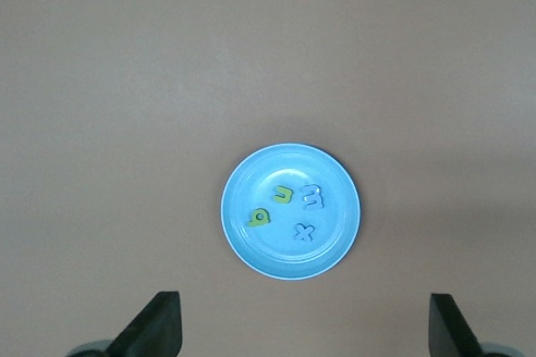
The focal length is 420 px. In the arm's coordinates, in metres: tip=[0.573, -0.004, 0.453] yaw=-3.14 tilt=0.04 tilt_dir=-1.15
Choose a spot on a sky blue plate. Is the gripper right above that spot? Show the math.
Sky blue plate: pixel (330, 167)
Spot straight below the gripper: (329, 183)
Gap right in the picture ~ 0.002 m
Gap up in the picture ~ 0.025 m
Picture right, in the arm's axes = (cos(yaw), sin(yaw)) = (cos(-3.14), sin(-3.14)) = (-1.000, -0.002)
Picture up, in the arm's axes = (-sin(yaw), cos(yaw)) = (0.002, -1.000)
Move = gap right * picture right + gap up * picture up = 0.002 * (-1.000, -0.002) + 0.025 * (0.002, -1.000) = (-0.002, -0.025) m
Goal = tip + move = (0.573, -0.004) + (-0.002, -0.025) = (0.571, -0.029) m
Distance to move = sqrt((-0.002)**2 + (-0.025)**2) = 0.025 m
Lined up (within 0.02 m)? 0.025 >= 0.02, so no
